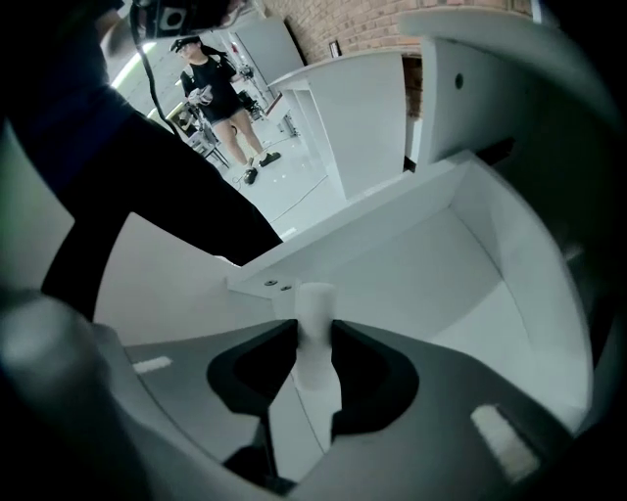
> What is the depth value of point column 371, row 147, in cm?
65.4
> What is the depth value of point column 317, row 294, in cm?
9.6
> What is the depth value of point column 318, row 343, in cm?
9.5
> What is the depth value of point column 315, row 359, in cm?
9.6
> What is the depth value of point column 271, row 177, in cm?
141.4
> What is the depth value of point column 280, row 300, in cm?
20.4
